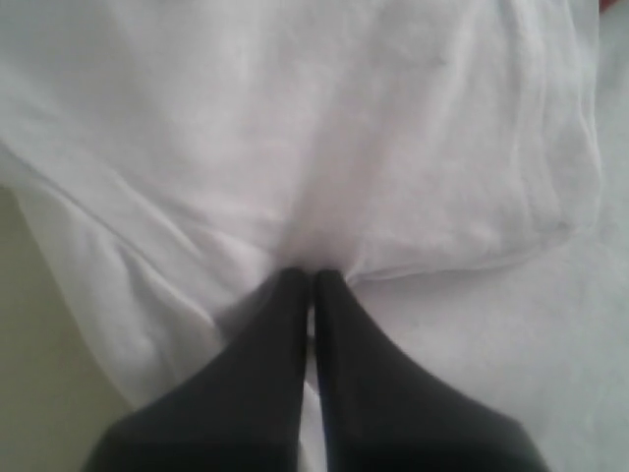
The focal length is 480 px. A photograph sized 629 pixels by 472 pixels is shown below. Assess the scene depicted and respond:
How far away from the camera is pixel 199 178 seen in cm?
12.4

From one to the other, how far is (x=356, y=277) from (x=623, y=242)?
0.087 m

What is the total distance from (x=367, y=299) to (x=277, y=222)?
3.3 centimetres

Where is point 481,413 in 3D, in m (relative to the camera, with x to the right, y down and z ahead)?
(0.021, 0.025, 0.062)

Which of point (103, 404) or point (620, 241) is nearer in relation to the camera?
point (103, 404)

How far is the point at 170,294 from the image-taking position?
12.0cm

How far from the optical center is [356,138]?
0.139m

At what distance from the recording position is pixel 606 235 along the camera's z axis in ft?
0.500

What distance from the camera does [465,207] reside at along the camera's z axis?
143 millimetres

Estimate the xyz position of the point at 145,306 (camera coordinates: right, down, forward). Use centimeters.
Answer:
(-4.1, 2.3, 11.9)

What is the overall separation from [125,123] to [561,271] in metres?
0.132

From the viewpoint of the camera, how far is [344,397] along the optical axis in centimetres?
6.6

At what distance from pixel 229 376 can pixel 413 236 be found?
0.261ft

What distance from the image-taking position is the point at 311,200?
0.446ft

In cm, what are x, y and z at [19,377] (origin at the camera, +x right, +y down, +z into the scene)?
(-6.8, 3.8, 11.4)

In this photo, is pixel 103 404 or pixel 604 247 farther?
pixel 604 247

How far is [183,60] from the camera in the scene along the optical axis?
0.122 metres

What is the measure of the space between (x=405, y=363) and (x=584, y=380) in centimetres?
10.1

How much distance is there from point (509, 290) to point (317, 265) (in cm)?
5.9

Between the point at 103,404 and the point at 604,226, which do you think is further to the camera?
the point at 604,226

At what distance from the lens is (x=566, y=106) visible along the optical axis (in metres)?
0.153
